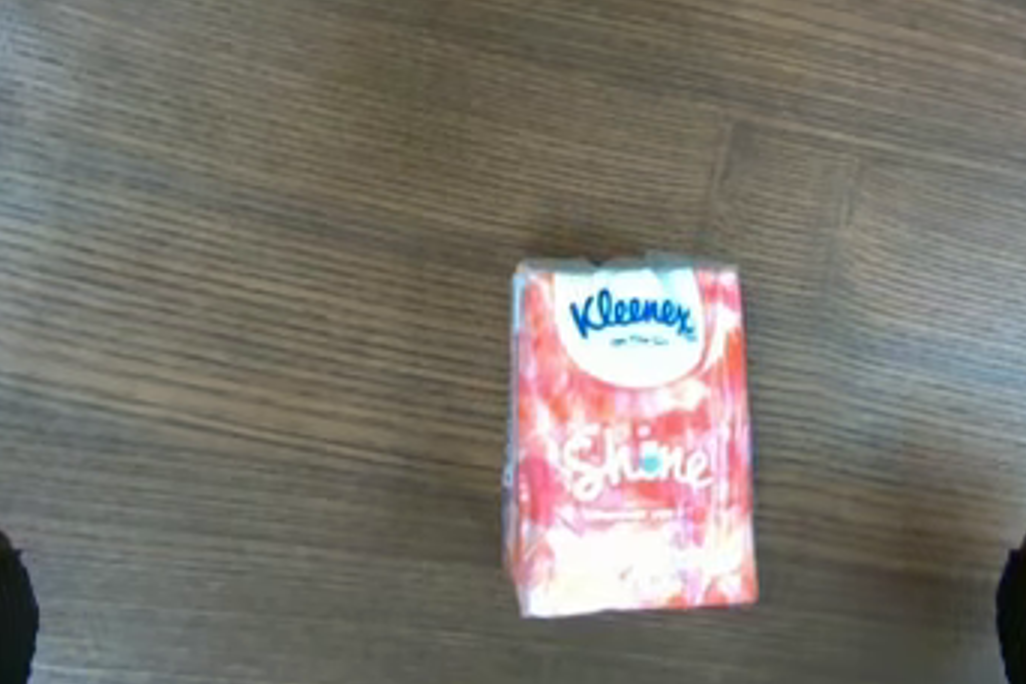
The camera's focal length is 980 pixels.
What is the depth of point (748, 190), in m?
0.25
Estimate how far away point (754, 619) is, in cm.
24.6
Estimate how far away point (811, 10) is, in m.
0.25
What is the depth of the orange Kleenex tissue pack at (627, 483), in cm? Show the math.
Actual size ≈ 7.4 cm
Edges: (618, 261), (632, 606)
Apparent size = √((632 − 618)² + (606 − 261)²) = 345 px
Depth = focal length × actual size ÷ apparent size = 980 × 7.4 ÷ 345 = 21.0 cm
